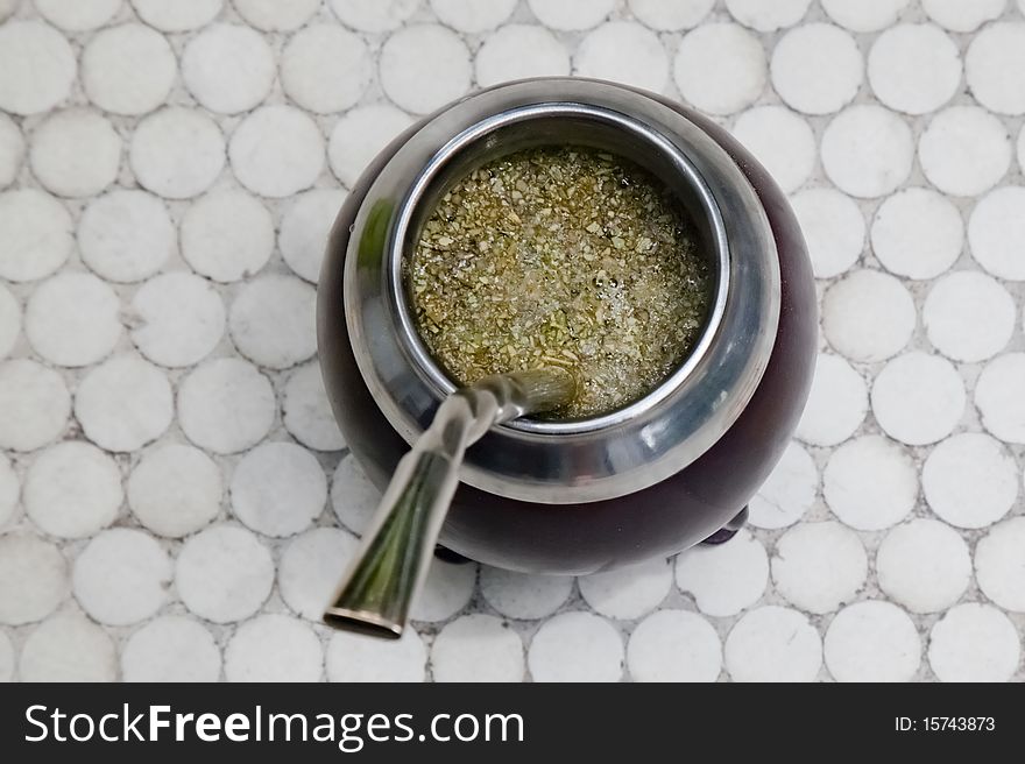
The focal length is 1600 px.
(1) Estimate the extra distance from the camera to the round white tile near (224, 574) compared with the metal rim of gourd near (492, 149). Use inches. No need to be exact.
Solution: About 4 inches
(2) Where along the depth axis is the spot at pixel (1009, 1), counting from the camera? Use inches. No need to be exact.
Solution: About 17 inches
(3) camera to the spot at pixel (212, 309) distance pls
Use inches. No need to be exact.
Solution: About 17 inches
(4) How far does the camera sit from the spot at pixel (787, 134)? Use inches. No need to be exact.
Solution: About 17 inches
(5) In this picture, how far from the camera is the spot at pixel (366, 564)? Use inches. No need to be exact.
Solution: About 9 inches
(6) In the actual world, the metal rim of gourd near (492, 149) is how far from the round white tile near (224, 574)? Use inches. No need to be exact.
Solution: About 6 inches
